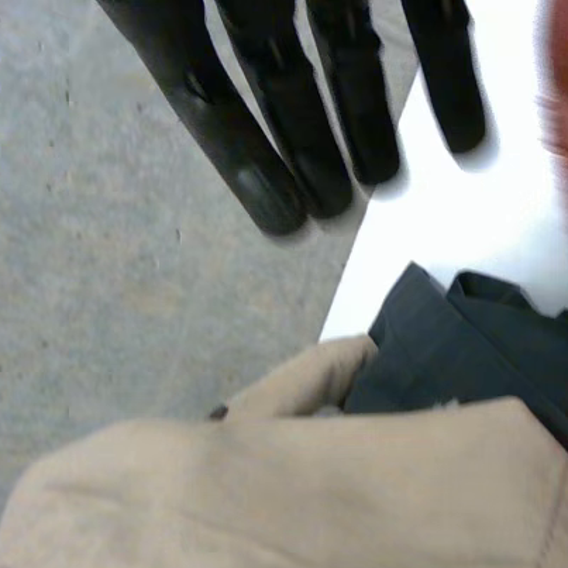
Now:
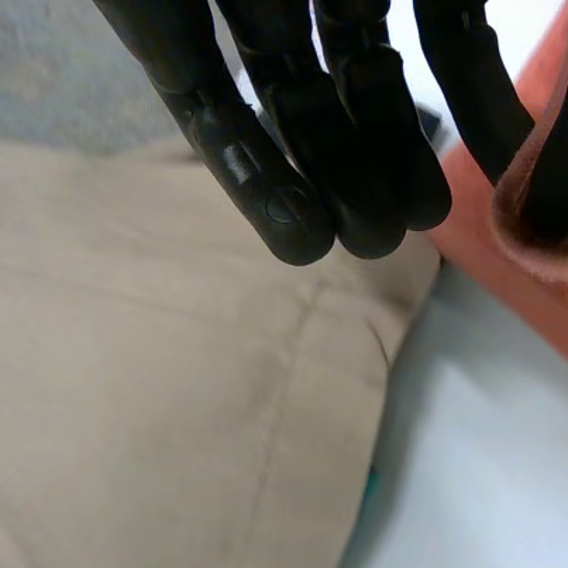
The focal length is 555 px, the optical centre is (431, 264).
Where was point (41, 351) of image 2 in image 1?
out of view
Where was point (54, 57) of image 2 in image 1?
[185, 274]
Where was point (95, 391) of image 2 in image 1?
out of view
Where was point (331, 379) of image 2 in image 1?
out of view
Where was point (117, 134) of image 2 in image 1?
[247, 332]
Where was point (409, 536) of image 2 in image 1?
out of view
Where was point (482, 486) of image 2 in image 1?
out of view
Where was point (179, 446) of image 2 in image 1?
out of view
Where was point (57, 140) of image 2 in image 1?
[194, 349]
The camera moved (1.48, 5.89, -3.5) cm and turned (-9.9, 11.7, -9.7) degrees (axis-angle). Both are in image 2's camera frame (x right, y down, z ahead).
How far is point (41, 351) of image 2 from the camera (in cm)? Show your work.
Match in image 1: out of view, so can't triangulate
Estimated depth ≈ 17.4 cm
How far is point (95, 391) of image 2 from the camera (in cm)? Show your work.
Match in image 1: out of view, so can't triangulate
Estimated depth ≈ 17.1 cm
